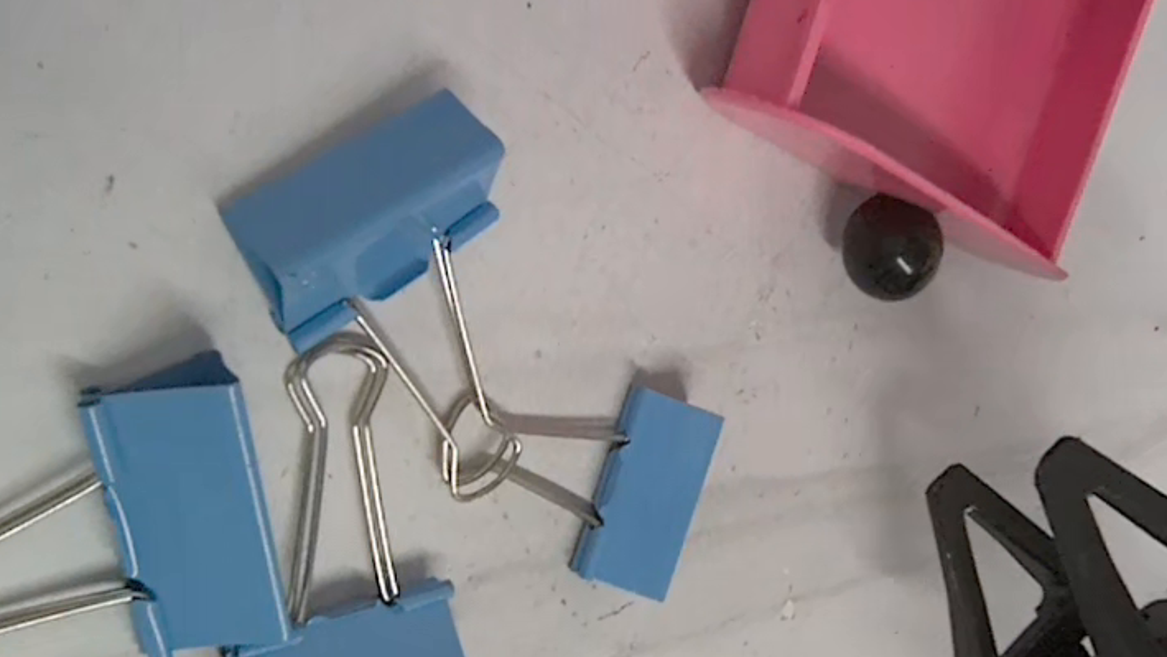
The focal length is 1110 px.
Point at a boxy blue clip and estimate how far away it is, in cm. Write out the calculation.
Location: (341, 224)
Edge pixels: (258, 281), (504, 150)
Span in pixels = sqrt((504 - 258)^2 + (281 - 150)^2) = 279 px
Real span ≈ 5.4 cm
Distance = focal length * real span / span in pixels = 1110 * 5.4 / 279 = 21.5 cm
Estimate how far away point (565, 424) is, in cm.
29.2
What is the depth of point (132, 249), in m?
0.196
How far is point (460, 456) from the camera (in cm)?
26.6
